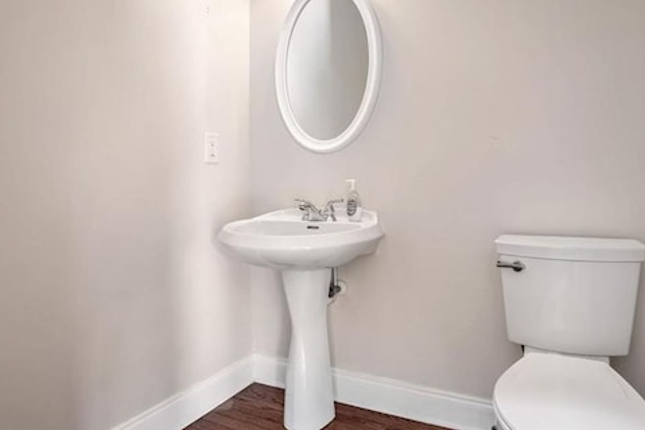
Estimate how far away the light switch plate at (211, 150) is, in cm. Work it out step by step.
Endpoints: (211, 132), (211, 164)
Actual span ~ 13.1 cm
Span in pixels = 164 - 132 = 32 px
Focal length ~ 440 px
Depth = focal length * actual span / span in pixels = 440 * 13.1 / 32 = 180.1 cm
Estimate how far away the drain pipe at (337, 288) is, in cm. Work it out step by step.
Endpoints: (335, 267), (330, 303)
Actual span ~ 14.9 cm
Span in pixels = sqrt((335 - 330)**2 + (303 - 267)**2) = 36 px
Depth = focal length * actual span / span in pixels = 440 * 14.9 / 36 = 182.1 cm
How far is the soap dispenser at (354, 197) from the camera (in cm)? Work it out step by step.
Endpoints: (352, 178), (354, 221)
Actual span ~ 17.3 cm
Span in pixels = sqrt((354 - 352)**2 + (221 - 178)**2) = 43 px
Depth = focal length * actual span / span in pixels = 440 * 17.3 / 43 = 177.0 cm
